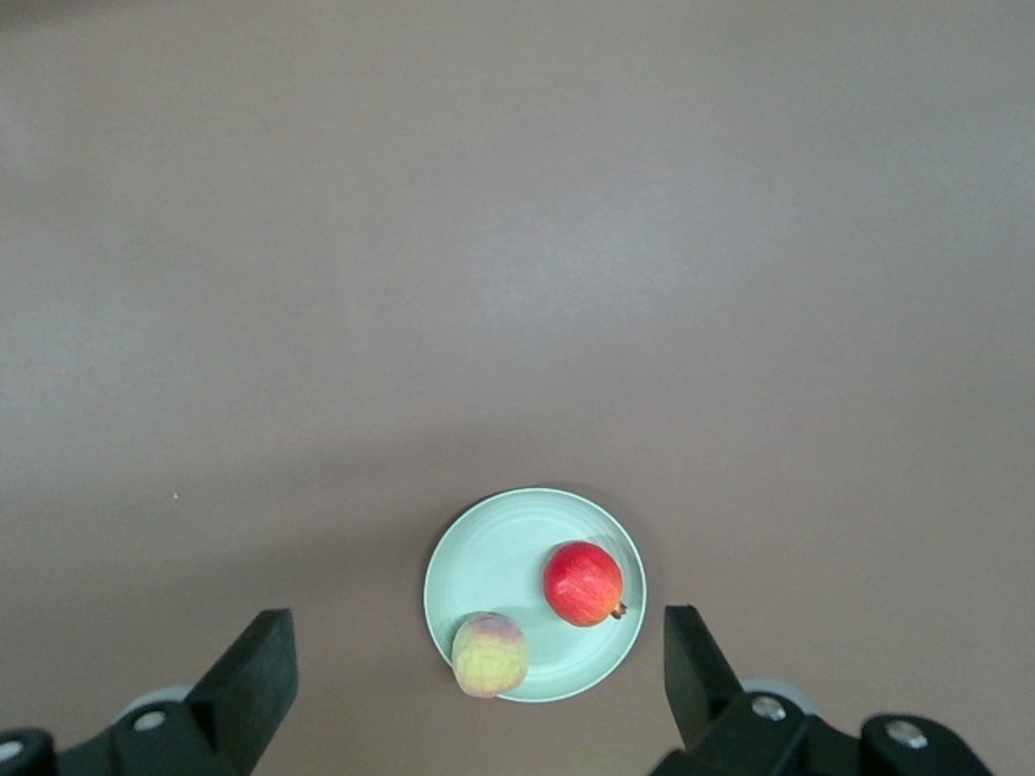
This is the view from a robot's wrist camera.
Q1. Would you mind estimating how wide the red round fruit near (582,582) is (cm)? Just the number.
A1. 7.6

Q2. Would you mind estimating how wide the yellowish peach-like fruit near (487,653) is (cm)? Just the number.
A2. 7.3

Q3. Need depth of the pale green plate from the camera. Use cm. Just the number.
A3. 64.6

Q4. How far is the yellowish peach-like fruit near (487,653) from where the picture was taken (cm)? Just the number.
A4. 59.0

